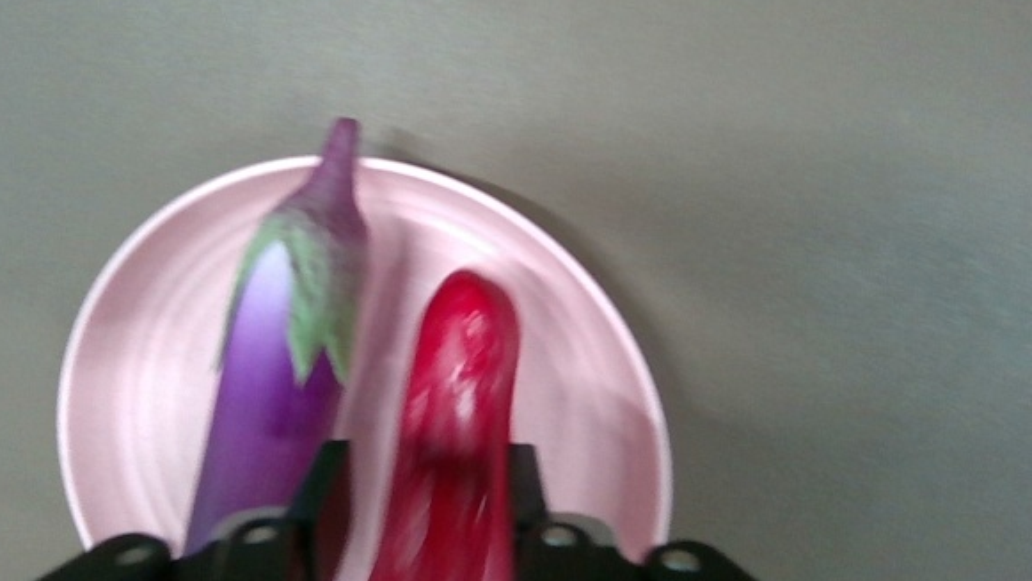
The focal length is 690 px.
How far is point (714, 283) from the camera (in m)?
0.220
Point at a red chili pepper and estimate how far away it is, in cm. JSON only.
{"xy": [453, 469], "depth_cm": 16.3}
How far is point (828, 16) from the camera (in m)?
0.204
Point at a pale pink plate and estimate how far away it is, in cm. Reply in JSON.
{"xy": [162, 329], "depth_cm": 23.7}
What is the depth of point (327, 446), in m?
0.157
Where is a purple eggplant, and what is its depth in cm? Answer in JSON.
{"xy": [270, 366], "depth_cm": 18.3}
